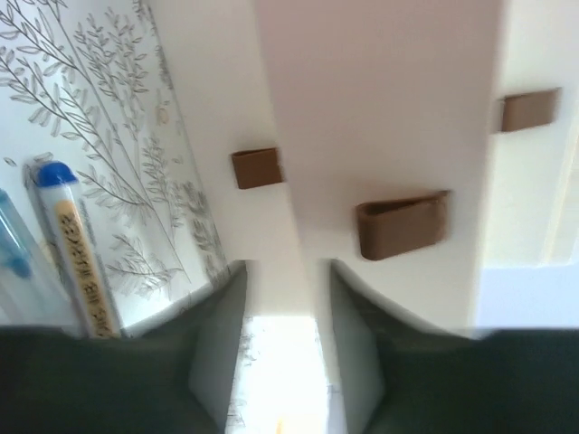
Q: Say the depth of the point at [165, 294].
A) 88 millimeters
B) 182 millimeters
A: B
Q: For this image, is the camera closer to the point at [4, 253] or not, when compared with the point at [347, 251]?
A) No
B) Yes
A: B
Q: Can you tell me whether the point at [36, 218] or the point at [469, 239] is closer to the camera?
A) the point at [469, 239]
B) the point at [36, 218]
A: B
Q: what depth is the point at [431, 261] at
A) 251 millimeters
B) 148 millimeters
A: B
